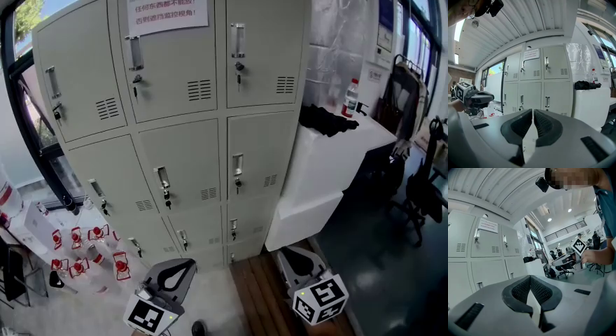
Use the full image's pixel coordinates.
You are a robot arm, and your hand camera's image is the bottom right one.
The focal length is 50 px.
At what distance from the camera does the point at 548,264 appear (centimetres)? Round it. 245 cm
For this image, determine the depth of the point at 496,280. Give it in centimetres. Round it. 31 cm
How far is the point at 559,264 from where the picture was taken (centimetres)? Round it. 24 cm
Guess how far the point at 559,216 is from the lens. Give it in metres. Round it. 5.03 m
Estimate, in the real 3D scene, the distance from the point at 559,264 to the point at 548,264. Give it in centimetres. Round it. 241 cm
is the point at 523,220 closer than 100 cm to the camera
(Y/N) N
